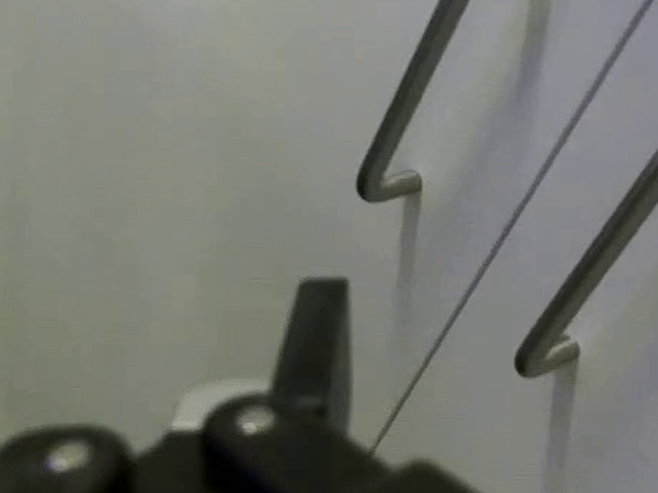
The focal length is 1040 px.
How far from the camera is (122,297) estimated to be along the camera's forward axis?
56.9cm

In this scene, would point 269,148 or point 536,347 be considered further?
point 269,148

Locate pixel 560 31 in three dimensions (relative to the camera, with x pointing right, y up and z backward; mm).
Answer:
(69, 64, -303)

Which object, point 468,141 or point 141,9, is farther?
point 141,9

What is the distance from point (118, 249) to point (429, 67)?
29.5cm

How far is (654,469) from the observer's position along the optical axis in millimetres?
323

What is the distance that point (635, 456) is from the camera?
327 mm

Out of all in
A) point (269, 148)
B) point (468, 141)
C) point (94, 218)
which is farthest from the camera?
point (94, 218)

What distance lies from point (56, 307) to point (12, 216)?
0.209ft

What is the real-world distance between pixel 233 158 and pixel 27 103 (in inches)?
7.52

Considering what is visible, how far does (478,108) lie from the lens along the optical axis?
0.34 m

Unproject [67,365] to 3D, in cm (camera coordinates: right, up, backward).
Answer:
(-15.4, -7.1, -64.5)

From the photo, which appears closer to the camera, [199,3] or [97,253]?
[199,3]

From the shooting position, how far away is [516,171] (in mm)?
333

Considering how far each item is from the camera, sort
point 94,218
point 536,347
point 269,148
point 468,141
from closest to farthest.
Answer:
point 536,347
point 468,141
point 269,148
point 94,218

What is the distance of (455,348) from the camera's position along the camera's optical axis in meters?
0.38

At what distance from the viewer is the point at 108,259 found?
569 millimetres

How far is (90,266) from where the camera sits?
1.929 ft

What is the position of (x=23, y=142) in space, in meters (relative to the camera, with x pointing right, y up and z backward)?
(-0.172, 0.060, -0.611)

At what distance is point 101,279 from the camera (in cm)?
58.0

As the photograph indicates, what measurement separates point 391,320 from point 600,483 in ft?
0.34

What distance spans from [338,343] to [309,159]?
281 mm

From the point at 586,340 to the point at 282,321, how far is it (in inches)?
6.57
